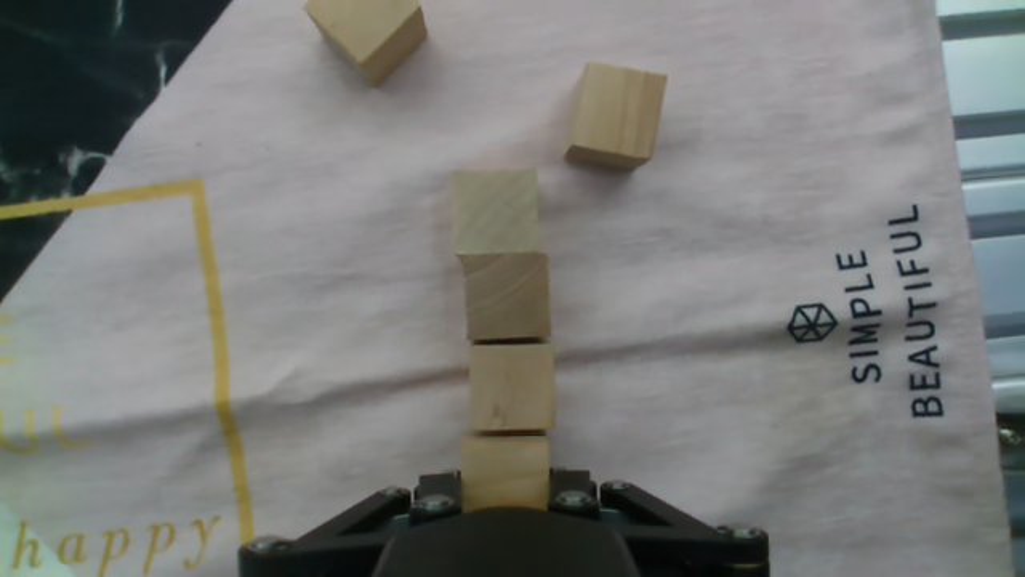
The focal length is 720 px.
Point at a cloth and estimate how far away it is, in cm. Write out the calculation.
Pixel: (791, 197)
Edges: (15, 288), (977, 288)
Size in pixels = 977 - 15 = 962 px
Physical size: about 36.8 cm
Distance = focal length * physical size / size in pixels = 720 * 36.8 / 962 = 27.5 cm
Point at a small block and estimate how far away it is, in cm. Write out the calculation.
Pixel: (510, 367)
Edges: (471, 387), (554, 387)
Size in pixels = 554 - 471 = 83 px
Physical size: about 2.9 cm
Distance = focal length * physical size / size in pixels = 720 * 2.9 / 83 = 25.2 cm
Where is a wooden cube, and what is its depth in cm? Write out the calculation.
Pixel: (497, 193)
Edges: (453, 213), (536, 210)
Size in pixels = sqrt((536 - 453)^2 + (213 - 210)^2) = 83 px
Physical size: about 2.9 cm
Distance = focal length * physical size / size in pixels = 720 * 2.9 / 83 = 25.2 cm
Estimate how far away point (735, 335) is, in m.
0.282
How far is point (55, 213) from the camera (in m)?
0.278
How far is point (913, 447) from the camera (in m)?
0.282
